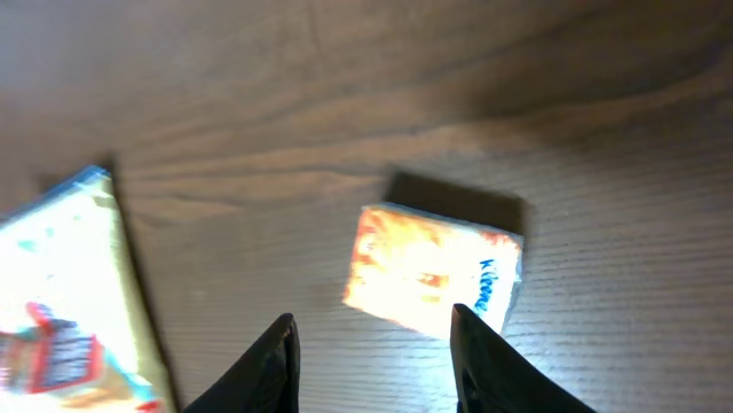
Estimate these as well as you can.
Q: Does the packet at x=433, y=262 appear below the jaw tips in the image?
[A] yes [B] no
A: B
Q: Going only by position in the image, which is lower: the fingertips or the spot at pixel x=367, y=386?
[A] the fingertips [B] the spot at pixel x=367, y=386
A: B
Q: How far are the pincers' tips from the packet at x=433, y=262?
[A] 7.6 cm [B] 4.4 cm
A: A
